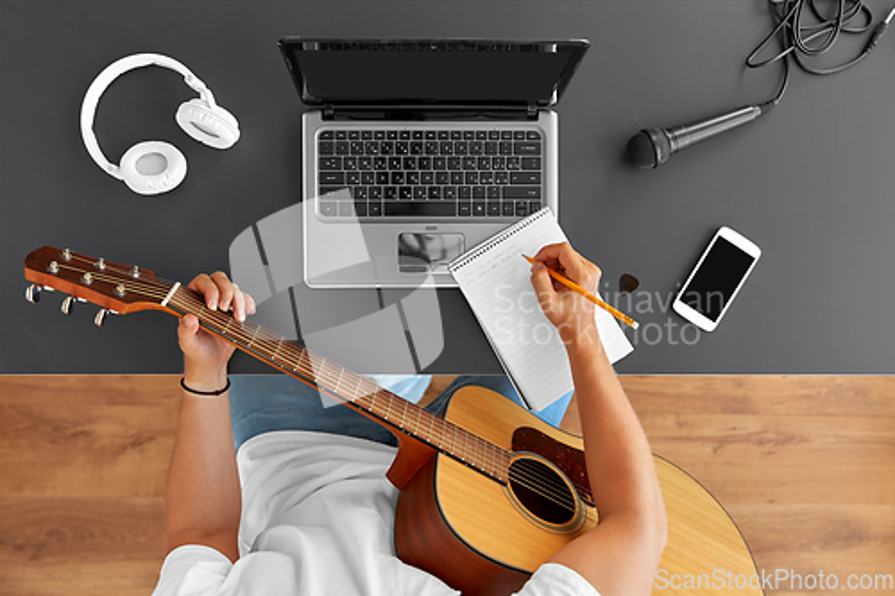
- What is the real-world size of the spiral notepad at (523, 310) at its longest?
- roughly 22.0cm
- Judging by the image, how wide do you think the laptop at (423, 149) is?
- roughly 29.6cm
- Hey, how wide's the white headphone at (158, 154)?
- roughly 16.7cm
